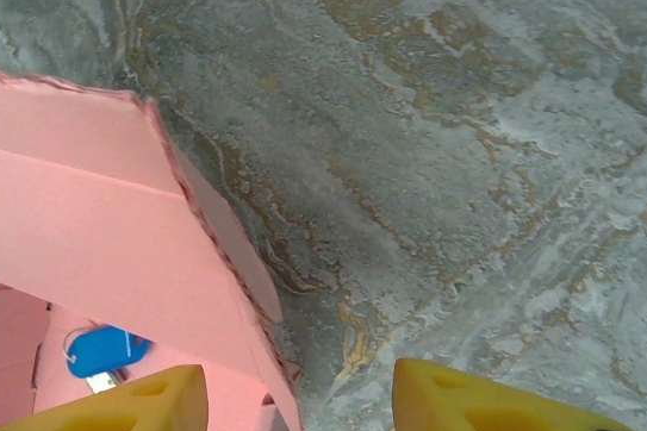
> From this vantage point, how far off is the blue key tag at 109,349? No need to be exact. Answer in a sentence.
The estimated depth of the blue key tag at 109,349 from the camera is 237 mm.
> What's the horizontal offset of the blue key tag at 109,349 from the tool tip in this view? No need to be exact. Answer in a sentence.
The lateral move that lines the hand up with the blue key tag at 109,349 is 95 mm to the left.
